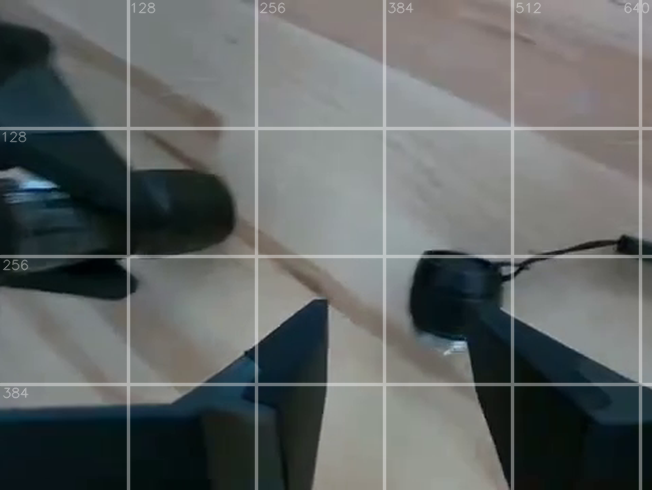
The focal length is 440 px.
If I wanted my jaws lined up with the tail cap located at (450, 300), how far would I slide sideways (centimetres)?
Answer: Right by 1.8 cm.
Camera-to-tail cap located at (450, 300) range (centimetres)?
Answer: 14.7 cm.
